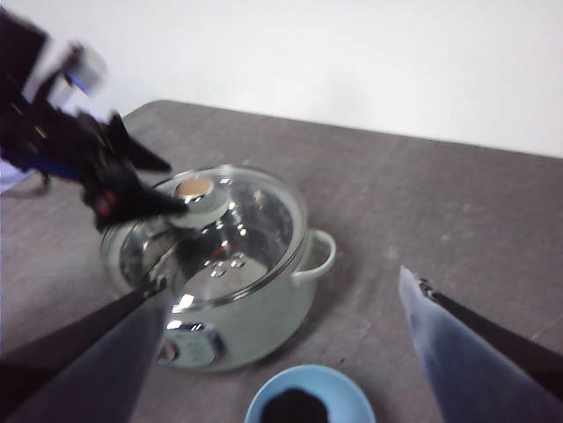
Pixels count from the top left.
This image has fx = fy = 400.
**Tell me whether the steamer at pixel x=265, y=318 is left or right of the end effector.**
Hmm, left.

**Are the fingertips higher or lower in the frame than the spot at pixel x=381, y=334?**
In the frame, the fingertips appear higher than the spot at pixel x=381, y=334.

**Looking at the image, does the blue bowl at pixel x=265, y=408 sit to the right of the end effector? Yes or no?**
No

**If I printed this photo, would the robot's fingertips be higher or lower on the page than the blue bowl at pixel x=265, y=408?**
In the photo, the robot's fingertips appear higher than the blue bowl at pixel x=265, y=408.

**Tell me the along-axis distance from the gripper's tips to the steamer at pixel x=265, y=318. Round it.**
About 23 cm along the axis.

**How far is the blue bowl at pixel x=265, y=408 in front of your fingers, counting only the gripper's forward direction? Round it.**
About 18 cm along the axis.

